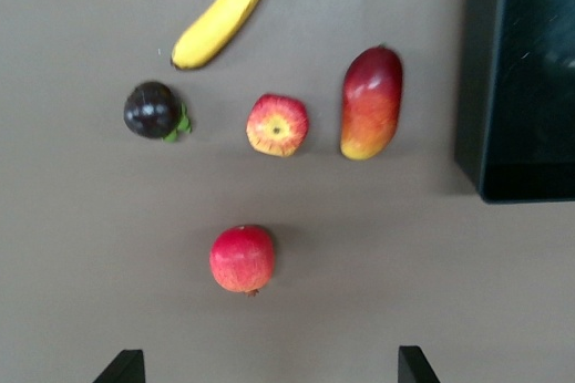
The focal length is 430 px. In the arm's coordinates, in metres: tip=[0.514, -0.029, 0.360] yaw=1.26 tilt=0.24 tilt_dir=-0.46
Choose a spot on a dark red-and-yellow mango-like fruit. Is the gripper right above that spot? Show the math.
Dark red-and-yellow mango-like fruit: at (369, 103)
Going straight down, the gripper lands at: (303, 151)
Offset right in the picture ~ 0.071 m
Offset up in the picture ~ 0.061 m
Picture right, in the arm's axes = (cos(yaw), sin(yaw)) = (cos(1.26), sin(1.26)) = (0.306, 0.952)
Picture up, in the arm's axes = (-sin(yaw), cos(yaw)) = (-0.952, 0.306)
Move = offset right * picture right + offset up * picture up = 0.071 * (0.306, 0.952) + 0.061 * (-0.952, 0.306) = (-0.036, 0.086) m
Target = tip + move = (0.514, -0.029) + (-0.036, 0.086) = (0.478, 0.057) m
Length of the move = sqrt((-0.036)**2 + 0.086**2) = 0.093 m
Lined up (within 0.02 m)? 0.093 >= 0.02, so no
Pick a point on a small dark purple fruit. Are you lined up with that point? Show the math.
Small dark purple fruit: at (152, 110)
Going straight down, the gripper lands at: (303, 151)
Offset right in the picture ~ -0.154 m
Offset up in the picture ~ 0.057 m
Picture right, in the arm's axes = (cos(yaw), sin(yaw)) = (cos(1.26), sin(1.26)) = (0.306, 0.952)
Picture up, in the arm's axes = (-sin(yaw), cos(yaw)) = (-0.952, 0.306)
Move = offset right * picture right + offset up * picture up = -0.154 * (0.306, 0.952) + 0.057 * (-0.952, 0.306) = (-0.101, -0.129) m
Target = tip + move = (0.514, -0.029) + (-0.101, -0.129) = (0.413, -0.158) m
Length of the move = sqrt((-0.101)**2 + (-0.129)**2) = 0.164 m
Lined up (within 0.02 m)? 0.164 >= 0.02, so no
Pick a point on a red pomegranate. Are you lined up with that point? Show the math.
Red pomegranate: at (242, 258)
Going straight down, the gripper lands at: (303, 151)
Offset right in the picture ~ -0.069 m
Offset up in the picture ~ -0.110 m
Picture right, in the arm's axes = (cos(yaw), sin(yaw)) = (cos(1.26), sin(1.26)) = (0.306, 0.952)
Picture up, in the arm's axes = (-sin(yaw), cos(yaw)) = (-0.952, 0.306)
Move = offset right * picture right + offset up * picture up = -0.069 * (0.306, 0.952) + (-0.110) * (-0.952, 0.306) = (0.084, -0.099) m
Target = tip + move = (0.514, -0.029) + (0.084, -0.099) = (0.598, -0.128) m
Length of the move = sqrt(0.084**2 + (-0.099)**2) = 0.130 m
Lined up (within 0.02 m)? 0.130 >= 0.02, so no
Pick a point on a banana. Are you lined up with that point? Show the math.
Banana: at (228, 1)
Going straight down, the gripper lands at: (303, 151)
Offset right in the picture ~ -0.069 m
Offset up in the picture ~ 0.160 m
Picture right, in the arm's axes = (cos(yaw), sin(yaw)) = (cos(1.26), sin(1.26)) = (0.306, 0.952)
Picture up, in the arm's axes = (-sin(yaw), cos(yaw)) = (-0.952, 0.306)
Move = offset right * picture right + offset up * picture up = -0.069 * (0.306, 0.952) + 0.160 * (-0.952, 0.306) = (-0.173, -0.017) m
Target = tip + move = (0.514, -0.029) + (-0.173, -0.017) = (0.341, -0.046) m
Length of the move = sqrt((-0.173)**2 + (-0.017)**2) = 0.174 m
Lined up (within 0.02 m)? 0.174 >= 0.02, so no
